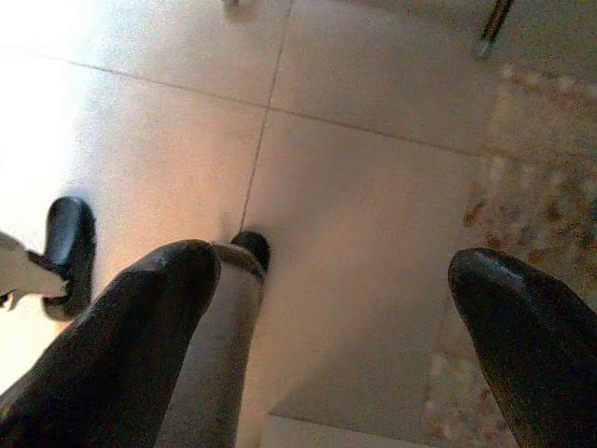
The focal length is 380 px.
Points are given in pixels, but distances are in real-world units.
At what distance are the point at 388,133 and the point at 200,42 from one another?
31.0 cm

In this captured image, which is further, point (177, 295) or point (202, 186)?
point (202, 186)

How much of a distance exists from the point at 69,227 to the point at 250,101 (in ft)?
1.058

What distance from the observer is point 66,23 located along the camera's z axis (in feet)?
1.802

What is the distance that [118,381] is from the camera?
0.060 meters

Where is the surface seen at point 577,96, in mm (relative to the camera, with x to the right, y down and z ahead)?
(429, -192, 579)

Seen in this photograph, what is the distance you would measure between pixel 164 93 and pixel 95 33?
0.135 m

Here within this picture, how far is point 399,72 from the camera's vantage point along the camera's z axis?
56.5 centimetres

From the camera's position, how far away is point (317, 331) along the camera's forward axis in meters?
0.589

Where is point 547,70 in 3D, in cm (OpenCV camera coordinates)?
(37.8, -23.0, 57.2)

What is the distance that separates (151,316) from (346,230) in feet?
1.712

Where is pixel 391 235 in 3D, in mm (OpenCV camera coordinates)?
(143, 23, 586)

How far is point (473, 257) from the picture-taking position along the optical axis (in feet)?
0.305

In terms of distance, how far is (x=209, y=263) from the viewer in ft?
0.320

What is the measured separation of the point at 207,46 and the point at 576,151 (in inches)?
23.11

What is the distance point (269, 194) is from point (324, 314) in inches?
8.01

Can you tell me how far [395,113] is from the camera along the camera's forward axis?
1.873 ft

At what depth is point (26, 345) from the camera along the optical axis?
565 millimetres

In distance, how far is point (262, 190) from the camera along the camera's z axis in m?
0.570

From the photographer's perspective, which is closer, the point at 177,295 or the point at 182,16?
the point at 177,295
